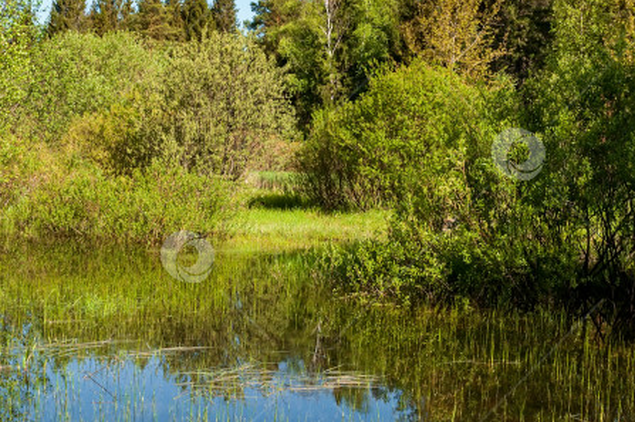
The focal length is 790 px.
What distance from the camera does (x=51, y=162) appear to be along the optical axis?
26607 mm

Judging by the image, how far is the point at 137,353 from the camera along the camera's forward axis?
31.9 feet

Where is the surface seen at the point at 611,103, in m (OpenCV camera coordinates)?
(4.09, -1.52, 11.29)

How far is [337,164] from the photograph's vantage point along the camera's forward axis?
28.6 m

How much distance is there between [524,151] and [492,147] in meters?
0.54

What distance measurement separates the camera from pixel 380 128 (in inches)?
1012

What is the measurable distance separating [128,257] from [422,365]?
9962 mm

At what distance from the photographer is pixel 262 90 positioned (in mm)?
28087

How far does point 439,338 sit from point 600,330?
2181 mm

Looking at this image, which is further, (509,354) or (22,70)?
(22,70)

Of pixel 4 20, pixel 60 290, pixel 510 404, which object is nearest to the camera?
pixel 510 404

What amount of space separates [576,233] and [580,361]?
258 centimetres

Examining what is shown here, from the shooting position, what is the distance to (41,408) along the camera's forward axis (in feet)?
24.8

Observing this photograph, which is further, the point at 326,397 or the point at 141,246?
the point at 141,246

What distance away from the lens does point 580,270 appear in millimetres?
11989

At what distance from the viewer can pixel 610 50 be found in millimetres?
12228

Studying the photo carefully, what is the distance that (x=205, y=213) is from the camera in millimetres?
21105

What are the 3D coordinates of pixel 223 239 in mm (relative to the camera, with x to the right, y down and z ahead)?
(-2583, 771, 21701)

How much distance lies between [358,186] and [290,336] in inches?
676

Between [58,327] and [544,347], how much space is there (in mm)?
6470

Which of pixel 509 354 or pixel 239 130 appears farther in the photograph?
pixel 239 130

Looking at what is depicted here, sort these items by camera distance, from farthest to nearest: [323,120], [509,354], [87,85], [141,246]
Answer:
1. [87,85]
2. [323,120]
3. [141,246]
4. [509,354]

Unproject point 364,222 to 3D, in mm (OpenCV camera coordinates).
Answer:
(1400, 329, 24216)
